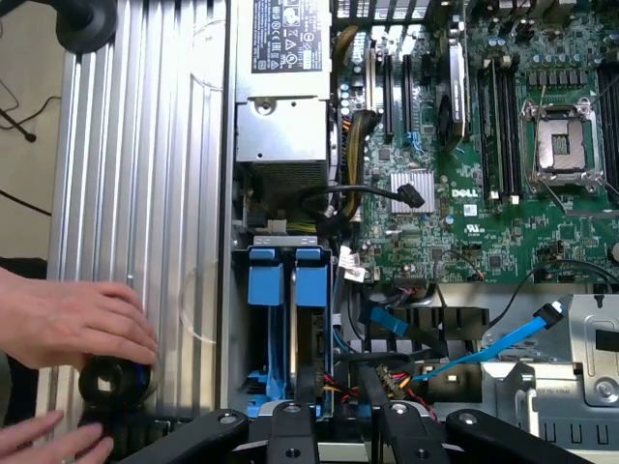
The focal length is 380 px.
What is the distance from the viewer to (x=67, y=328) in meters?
0.356

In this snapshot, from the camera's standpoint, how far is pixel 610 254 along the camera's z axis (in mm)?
386

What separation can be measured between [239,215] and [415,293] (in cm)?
21.8

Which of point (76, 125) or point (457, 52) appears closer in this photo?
point (457, 52)

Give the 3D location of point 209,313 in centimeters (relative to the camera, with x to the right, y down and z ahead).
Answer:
(-11.2, 8.7, 43.0)

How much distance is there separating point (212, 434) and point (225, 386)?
0.562 feet

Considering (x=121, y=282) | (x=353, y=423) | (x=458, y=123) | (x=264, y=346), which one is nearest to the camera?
(x=353, y=423)

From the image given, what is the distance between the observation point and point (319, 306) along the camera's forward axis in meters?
0.263

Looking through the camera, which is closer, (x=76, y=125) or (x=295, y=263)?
(x=295, y=263)

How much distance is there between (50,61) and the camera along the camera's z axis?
143.9 centimetres

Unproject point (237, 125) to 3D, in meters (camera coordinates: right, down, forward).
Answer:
(-0.051, -0.079, 0.270)

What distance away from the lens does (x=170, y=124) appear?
46.1 cm

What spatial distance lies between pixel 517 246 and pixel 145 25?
51.3 cm

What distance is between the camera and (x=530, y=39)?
413 mm

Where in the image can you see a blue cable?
(502, 345)

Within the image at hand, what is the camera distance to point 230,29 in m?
0.274

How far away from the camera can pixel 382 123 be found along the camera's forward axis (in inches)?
16.48

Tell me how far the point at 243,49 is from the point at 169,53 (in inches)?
9.85
